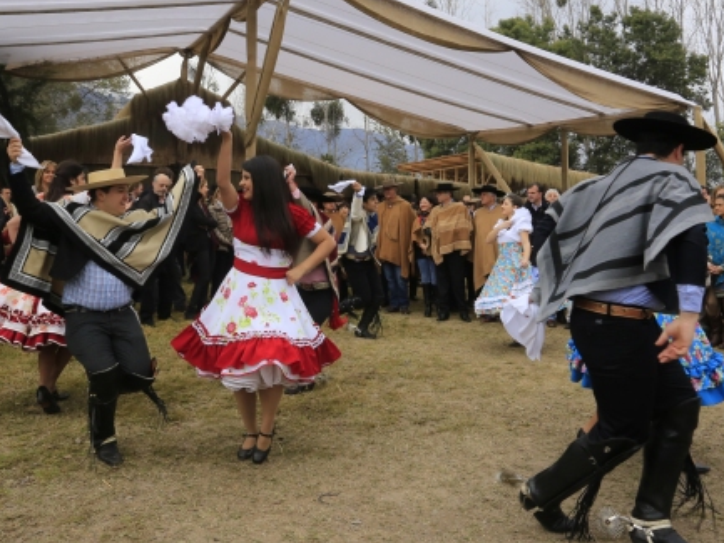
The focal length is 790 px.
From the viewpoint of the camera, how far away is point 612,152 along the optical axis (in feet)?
83.3

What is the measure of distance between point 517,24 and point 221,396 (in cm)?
2220

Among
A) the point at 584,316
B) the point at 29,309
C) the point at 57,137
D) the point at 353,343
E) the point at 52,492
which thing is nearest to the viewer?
the point at 584,316

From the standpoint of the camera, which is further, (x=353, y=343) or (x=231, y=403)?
(x=353, y=343)

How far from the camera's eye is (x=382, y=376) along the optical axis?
679 cm

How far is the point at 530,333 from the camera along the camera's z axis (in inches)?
268

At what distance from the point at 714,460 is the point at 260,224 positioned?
2.94 m

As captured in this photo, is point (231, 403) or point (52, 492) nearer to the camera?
point (52, 492)

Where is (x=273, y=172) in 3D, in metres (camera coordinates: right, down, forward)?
(-0.50, -0.55, 4.39)

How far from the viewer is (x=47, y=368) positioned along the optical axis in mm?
5488

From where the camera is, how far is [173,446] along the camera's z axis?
476 centimetres

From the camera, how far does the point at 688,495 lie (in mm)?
3738

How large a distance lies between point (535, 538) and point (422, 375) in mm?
3501

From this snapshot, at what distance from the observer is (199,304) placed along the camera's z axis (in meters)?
9.89

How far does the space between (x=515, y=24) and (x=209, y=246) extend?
18.6 m

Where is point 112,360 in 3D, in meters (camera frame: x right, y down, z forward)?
(-1.36, 0.48, 4.26)

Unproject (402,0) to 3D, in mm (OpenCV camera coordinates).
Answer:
(401, -2730, 7929)

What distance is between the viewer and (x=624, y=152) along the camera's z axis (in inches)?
996

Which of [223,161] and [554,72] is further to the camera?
[554,72]

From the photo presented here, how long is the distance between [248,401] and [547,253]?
196 centimetres

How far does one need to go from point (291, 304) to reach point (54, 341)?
1879mm

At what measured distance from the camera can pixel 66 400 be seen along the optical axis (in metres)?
5.82

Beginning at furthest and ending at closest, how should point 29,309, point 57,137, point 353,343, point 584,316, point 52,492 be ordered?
point 57,137
point 353,343
point 29,309
point 52,492
point 584,316
